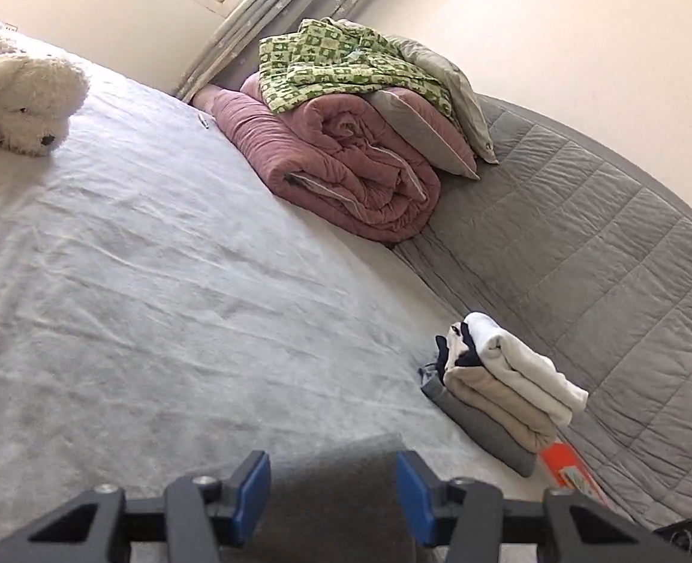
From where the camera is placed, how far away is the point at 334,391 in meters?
0.42

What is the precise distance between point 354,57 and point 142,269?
3.304 feet

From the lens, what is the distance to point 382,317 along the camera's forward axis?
2.351ft

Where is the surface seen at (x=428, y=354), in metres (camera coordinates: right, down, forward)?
(0.134, 0.116, 0.711)

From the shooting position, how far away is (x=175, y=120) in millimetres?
1058

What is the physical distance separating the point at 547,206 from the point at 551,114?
44.7 cm

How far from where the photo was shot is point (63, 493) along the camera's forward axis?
15.7cm

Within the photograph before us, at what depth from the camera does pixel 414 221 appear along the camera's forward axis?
129.8 cm

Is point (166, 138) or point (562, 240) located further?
point (562, 240)

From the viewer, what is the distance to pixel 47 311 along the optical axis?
24.8 cm

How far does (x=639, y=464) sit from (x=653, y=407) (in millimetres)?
124

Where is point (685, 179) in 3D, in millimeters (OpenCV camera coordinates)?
(943, -330, 970)

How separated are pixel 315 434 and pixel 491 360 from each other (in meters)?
0.30

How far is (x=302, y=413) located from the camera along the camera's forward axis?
34.5cm

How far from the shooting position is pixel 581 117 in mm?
1263

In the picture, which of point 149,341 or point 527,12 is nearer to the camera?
point 149,341

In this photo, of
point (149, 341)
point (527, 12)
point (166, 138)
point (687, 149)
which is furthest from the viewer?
point (527, 12)
